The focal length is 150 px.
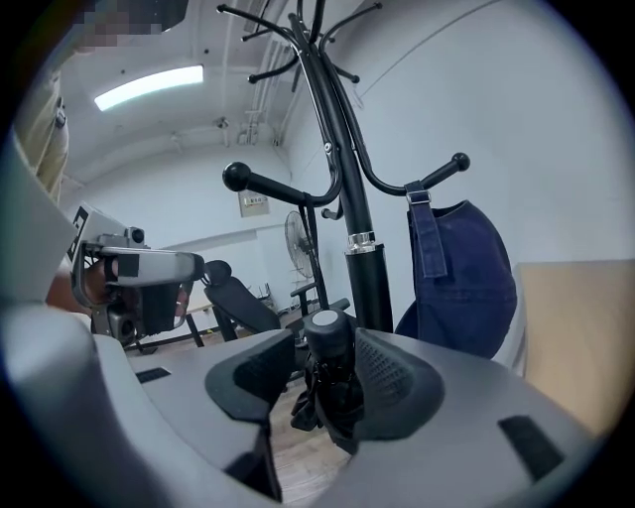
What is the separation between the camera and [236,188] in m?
0.099

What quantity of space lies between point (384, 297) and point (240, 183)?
191mm

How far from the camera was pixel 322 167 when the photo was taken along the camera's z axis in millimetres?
1633

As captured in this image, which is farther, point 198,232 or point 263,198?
point 263,198

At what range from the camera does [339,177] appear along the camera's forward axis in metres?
0.161

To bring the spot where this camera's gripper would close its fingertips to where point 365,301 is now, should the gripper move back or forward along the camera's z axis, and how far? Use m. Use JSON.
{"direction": "forward", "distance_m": 0.072}

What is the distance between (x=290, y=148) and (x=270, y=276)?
2223 millimetres

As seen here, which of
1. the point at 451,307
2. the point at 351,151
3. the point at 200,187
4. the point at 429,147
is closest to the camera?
the point at 451,307

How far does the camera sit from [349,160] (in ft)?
0.535

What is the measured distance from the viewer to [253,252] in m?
2.297

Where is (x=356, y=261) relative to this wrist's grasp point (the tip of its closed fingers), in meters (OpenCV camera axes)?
(0.050, -0.047, 0.069)

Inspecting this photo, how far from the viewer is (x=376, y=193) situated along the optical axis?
110.0 cm

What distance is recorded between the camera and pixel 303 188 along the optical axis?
2152 mm

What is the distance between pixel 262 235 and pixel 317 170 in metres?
1.332

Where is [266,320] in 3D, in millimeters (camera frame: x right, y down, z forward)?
(-342, 410, 874)

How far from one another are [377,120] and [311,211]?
4.363ft

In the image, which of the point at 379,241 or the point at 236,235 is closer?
the point at 379,241

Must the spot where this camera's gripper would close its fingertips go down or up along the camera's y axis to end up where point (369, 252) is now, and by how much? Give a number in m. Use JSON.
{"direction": "up", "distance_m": 0.057}

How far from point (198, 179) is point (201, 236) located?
0.945m

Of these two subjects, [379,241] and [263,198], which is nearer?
[379,241]

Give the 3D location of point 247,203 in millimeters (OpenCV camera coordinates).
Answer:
(-1180, -843, 2212)

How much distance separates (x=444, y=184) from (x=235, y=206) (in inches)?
100.24

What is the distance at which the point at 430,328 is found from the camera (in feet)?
0.384

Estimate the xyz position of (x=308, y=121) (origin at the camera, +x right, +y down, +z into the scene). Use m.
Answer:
(-0.171, -1.828, 1.631)

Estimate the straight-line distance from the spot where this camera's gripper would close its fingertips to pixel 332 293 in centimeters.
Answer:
199.0

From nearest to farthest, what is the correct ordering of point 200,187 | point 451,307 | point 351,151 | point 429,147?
1. point 451,307
2. point 351,151
3. point 429,147
4. point 200,187

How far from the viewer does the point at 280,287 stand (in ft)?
8.100
